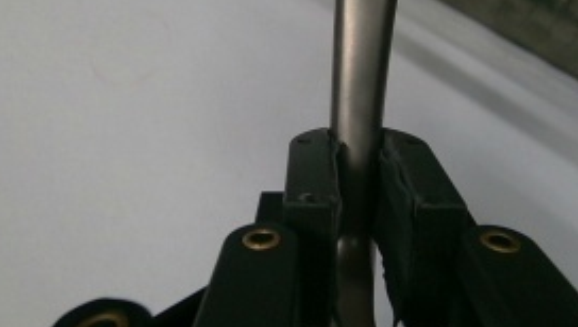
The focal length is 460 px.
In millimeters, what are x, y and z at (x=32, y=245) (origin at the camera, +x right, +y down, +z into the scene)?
(-104, 33, 194)

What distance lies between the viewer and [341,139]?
0.305ft

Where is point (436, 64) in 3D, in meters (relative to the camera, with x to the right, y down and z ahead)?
(0.061, -0.041, 0.186)

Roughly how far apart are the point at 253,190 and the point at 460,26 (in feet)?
0.36

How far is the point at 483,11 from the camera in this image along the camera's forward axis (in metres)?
0.18

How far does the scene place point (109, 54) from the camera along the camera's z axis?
0.21m

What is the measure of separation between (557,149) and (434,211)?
0.410 feet

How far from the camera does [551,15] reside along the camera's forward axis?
15.6cm

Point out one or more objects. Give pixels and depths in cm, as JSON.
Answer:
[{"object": "metal utensil", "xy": [366, 37], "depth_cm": 8.5}]

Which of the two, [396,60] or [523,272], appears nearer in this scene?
[523,272]

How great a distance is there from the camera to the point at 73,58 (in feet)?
0.71

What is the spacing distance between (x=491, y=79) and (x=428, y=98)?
0.087 feet

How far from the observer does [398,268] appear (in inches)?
3.09

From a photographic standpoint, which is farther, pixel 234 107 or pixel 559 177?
pixel 234 107

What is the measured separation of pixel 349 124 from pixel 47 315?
15.4 centimetres

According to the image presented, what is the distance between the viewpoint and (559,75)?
176 mm

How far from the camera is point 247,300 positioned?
0.06 meters
